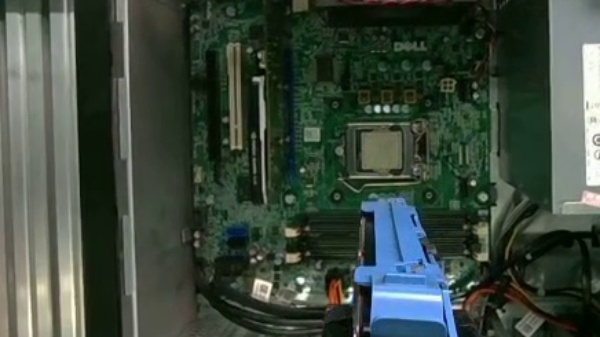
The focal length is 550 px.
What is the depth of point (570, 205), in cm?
29.7
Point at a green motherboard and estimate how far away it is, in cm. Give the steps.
Pixel: (328, 109)
Edges: (194, 137), (488, 134)
Span in the image = √((488 - 194)² + (137 - 134)²) = 294 px
True span ≈ 24.0 cm
Distance from the camera = focal length × true span / span in the image = 550 × 24.0 / 294 = 44.9 cm
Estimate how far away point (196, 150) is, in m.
0.45
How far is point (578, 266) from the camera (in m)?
0.45
